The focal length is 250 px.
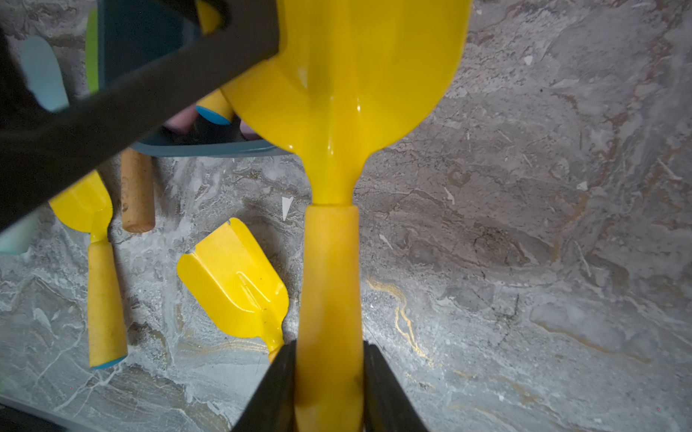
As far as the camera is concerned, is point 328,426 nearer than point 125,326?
Yes

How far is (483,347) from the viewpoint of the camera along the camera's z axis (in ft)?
0.609

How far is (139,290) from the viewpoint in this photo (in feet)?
0.753

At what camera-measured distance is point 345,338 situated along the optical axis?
74 mm

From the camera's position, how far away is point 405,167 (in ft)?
0.632

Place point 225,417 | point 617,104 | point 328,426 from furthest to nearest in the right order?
point 225,417 > point 617,104 > point 328,426

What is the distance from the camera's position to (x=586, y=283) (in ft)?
0.579

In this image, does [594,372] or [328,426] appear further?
[594,372]

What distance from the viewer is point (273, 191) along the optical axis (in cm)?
21.0

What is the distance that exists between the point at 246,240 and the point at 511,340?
0.668 feet

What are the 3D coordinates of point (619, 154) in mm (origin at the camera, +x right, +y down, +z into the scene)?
(175, -37, 173)

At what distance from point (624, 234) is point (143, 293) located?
38.2 centimetres

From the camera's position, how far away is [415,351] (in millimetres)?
192

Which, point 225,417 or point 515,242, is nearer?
point 515,242

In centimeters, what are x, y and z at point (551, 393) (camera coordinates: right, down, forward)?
(13.8, 11.2, 18.0)

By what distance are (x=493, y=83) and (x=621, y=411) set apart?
0.217 m

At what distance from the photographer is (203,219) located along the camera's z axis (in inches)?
8.64

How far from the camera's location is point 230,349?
216 mm

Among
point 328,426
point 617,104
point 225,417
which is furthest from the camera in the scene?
point 225,417

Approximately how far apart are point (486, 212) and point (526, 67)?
3.80 inches

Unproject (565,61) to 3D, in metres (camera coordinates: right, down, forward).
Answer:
(0.146, -0.097, 0.177)

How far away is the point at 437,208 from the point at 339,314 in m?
0.138
